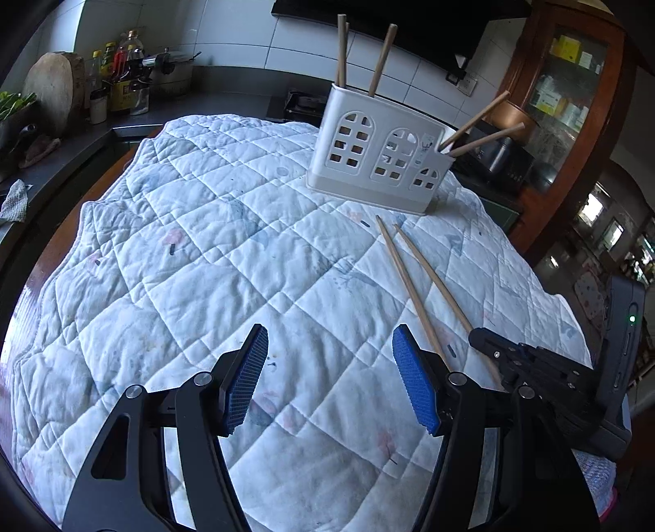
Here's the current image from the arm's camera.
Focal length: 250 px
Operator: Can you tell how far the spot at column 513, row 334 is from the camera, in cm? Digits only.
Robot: 24.5
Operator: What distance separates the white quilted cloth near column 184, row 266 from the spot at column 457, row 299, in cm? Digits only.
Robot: 28.0
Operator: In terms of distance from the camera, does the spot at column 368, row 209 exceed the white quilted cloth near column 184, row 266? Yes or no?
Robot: Yes
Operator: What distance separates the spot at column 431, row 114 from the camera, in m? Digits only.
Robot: 1.043
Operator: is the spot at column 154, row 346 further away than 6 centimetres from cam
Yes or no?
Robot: Yes
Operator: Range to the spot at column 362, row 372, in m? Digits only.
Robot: 0.172
